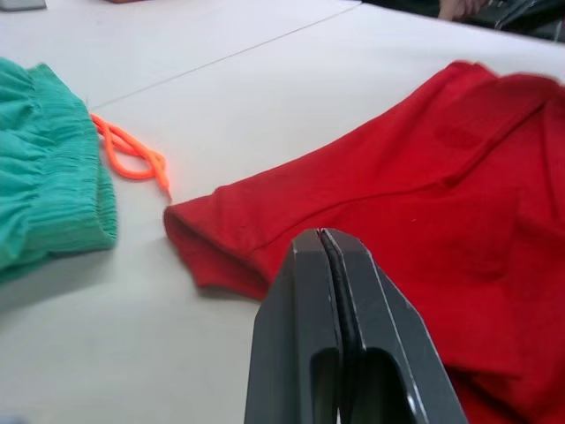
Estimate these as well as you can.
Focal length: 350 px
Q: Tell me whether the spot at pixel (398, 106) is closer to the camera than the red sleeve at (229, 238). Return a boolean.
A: false
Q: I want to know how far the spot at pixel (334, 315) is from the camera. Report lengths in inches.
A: 2.4 in
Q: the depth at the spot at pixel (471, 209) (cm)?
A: 17.6 cm
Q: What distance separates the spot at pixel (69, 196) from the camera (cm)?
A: 15.7 cm
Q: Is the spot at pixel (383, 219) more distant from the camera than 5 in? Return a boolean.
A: true
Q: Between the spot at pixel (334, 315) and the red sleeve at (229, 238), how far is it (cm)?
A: 9.7 cm
